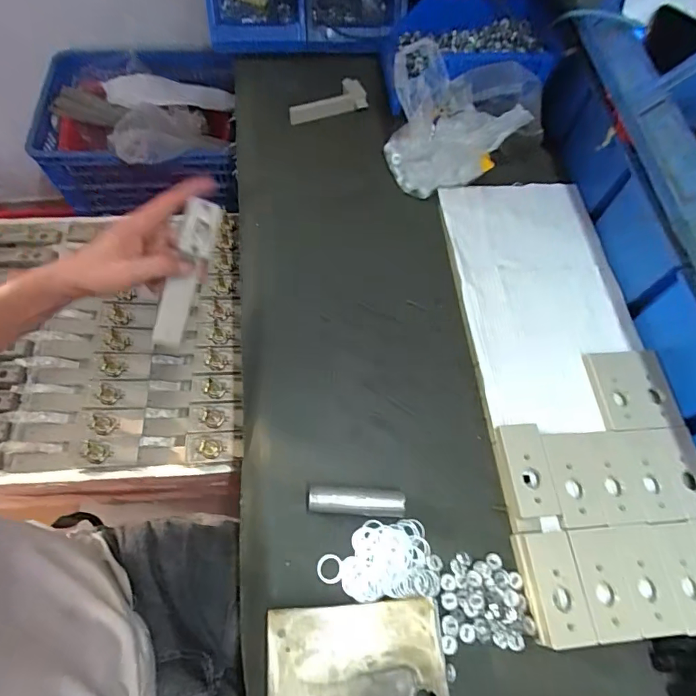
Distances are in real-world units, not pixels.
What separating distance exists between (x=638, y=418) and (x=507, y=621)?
0.260 metres

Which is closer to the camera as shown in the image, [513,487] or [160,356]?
[513,487]

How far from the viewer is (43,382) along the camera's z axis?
0.730m

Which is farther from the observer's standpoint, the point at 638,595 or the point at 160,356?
the point at 160,356

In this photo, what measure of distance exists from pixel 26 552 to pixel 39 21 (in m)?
1.237

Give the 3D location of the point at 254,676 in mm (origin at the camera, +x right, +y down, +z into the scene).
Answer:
(-81, 287, 390)

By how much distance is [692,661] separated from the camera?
0.399 meters

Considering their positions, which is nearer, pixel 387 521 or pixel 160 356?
pixel 387 521

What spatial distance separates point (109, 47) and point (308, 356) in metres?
1.020

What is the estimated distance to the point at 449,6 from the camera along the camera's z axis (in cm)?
68.6

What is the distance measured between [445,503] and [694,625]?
238 mm

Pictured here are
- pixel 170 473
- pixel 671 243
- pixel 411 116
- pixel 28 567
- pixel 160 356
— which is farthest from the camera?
pixel 160 356

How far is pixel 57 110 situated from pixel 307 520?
1.108 meters

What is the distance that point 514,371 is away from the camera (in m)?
0.522

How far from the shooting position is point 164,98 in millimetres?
1041

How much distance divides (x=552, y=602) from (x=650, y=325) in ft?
1.150

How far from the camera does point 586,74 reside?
2.037 feet

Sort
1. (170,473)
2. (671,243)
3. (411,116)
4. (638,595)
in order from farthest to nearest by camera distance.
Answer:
(170,473) > (411,116) > (671,243) > (638,595)

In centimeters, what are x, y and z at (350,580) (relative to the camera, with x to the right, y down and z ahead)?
(0.2, 21.8, 41.8)

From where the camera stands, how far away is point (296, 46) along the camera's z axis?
2.480 feet

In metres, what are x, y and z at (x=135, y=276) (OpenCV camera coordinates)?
(-0.212, -0.071, 0.446)

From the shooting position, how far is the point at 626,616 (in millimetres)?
404

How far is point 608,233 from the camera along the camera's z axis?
626 mm
